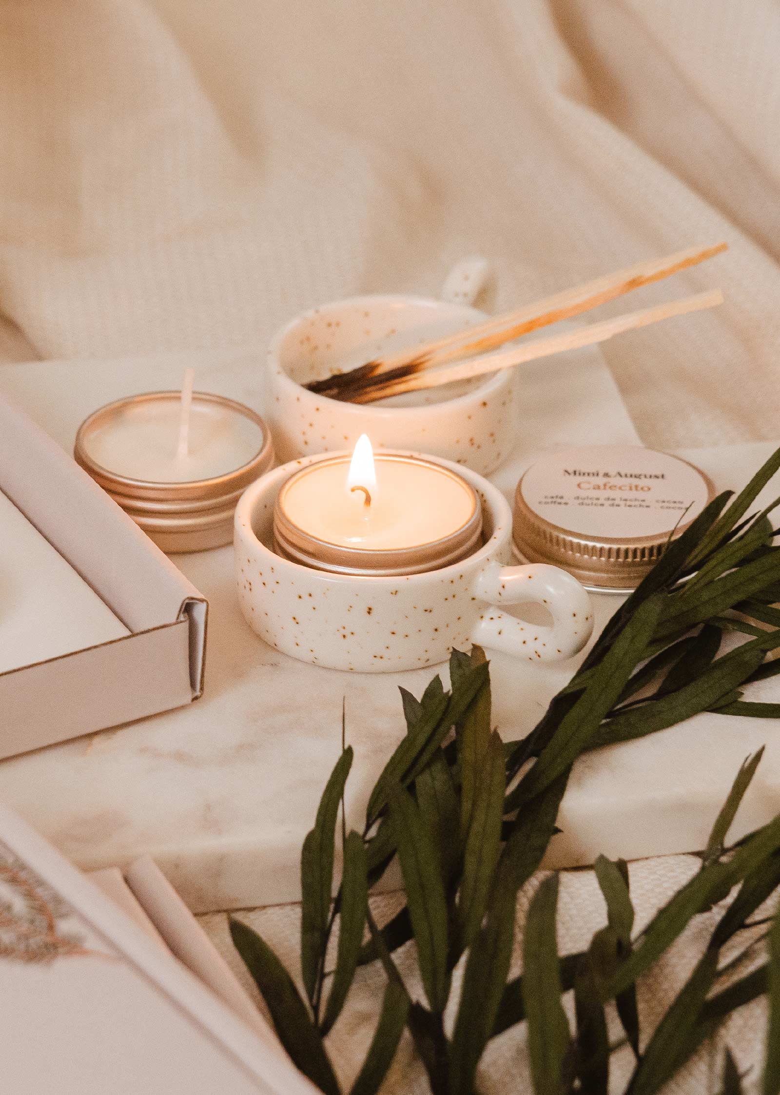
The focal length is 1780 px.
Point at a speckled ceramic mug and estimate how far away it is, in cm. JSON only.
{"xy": [405, 600], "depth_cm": 39.3}
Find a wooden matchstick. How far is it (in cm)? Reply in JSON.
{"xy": [511, 325], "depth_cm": 47.5}
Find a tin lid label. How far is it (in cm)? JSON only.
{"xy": [614, 491], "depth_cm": 45.5}
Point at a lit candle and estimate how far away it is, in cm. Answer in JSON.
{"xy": [377, 514], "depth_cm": 42.5}
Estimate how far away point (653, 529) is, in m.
0.438
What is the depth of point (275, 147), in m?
0.634
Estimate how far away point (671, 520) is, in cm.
44.1
